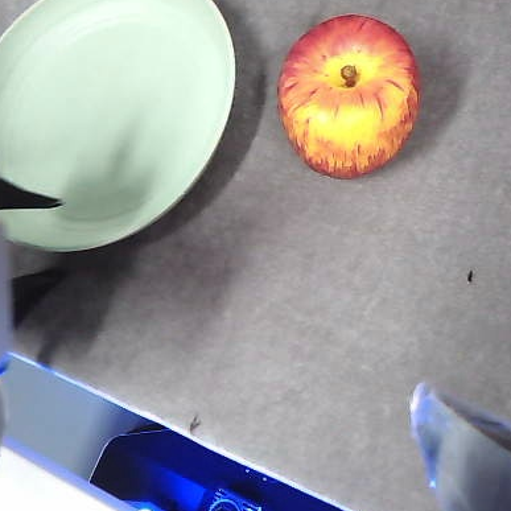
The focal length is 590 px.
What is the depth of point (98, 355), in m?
0.36
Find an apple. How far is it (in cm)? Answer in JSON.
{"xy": [349, 97], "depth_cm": 27.6}
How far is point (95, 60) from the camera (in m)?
0.43
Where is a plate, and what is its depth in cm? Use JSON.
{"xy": [112, 90], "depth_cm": 41.4}
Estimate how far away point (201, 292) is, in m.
0.35
